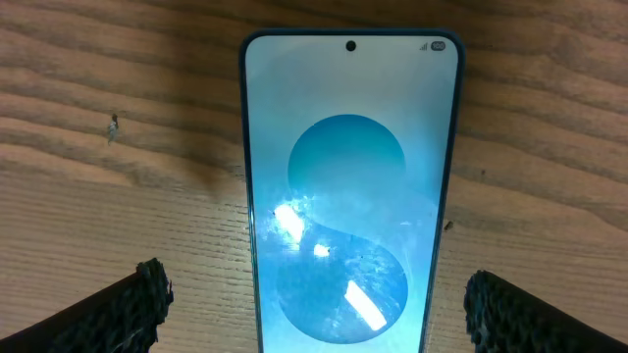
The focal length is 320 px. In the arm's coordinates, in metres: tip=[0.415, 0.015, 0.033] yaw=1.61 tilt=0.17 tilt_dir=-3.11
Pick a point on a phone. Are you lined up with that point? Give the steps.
Phone: at (351, 91)
Spot straight below the gripper: (314, 239)
Gap right in the image ≈ 0.012 m
Gap up in the image ≈ 0.057 m
Image right, in the arm's axes = (cos(yaw), sin(yaw)) = (cos(1.61), sin(1.61)) = (-0.039, 0.999)
Image up, in the arm's axes = (-sin(yaw), cos(yaw)) = (-0.999, -0.039)
Move = gap right * image right + gap up * image up = 0.012 * (-0.039, 0.999) + 0.057 * (-0.999, -0.039) = (-0.057, 0.010) m
Goal = tip + move = (0.415, 0.015) + (-0.057, 0.010) = (0.358, 0.025) m
Distance to move = sqrt((-0.057)^2 + 0.010^2) = 0.058 m
Lined up (within 0.02 m)? 0.058 >= 0.02, so no
